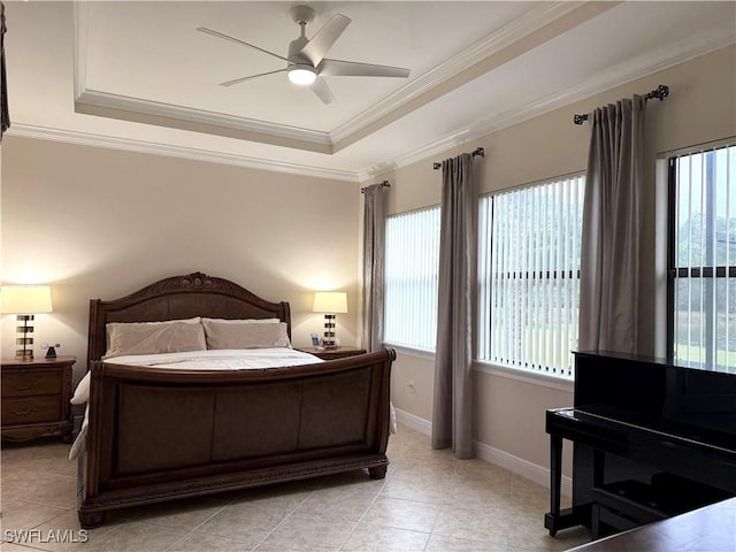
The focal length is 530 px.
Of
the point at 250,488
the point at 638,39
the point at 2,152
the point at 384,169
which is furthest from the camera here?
the point at 384,169

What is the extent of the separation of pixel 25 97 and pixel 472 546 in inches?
172

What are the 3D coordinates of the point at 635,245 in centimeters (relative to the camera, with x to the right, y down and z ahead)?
(154, -18, 306)

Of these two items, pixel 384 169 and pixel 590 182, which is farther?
pixel 384 169

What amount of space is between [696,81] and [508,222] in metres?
1.60

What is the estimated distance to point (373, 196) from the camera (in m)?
5.88

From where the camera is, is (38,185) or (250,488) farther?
(38,185)

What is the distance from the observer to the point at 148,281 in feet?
17.3

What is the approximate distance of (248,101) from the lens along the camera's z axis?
14.8 feet

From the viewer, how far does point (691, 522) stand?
982 millimetres

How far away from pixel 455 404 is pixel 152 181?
3.64 metres

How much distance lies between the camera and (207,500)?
332cm

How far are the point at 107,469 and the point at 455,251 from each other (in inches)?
118

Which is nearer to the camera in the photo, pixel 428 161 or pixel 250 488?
pixel 250 488

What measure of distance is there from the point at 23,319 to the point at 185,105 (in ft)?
7.77

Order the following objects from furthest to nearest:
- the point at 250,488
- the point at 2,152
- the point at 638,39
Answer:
the point at 2,152, the point at 250,488, the point at 638,39

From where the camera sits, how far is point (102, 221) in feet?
16.7

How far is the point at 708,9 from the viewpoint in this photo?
2.58 meters

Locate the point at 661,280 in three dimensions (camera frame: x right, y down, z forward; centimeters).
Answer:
(170, 2, 306)

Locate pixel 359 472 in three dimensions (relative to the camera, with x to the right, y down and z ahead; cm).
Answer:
(-6, 145, 391)

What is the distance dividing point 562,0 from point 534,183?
4.57ft

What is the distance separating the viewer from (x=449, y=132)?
4680 mm

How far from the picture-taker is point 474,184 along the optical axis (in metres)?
4.46
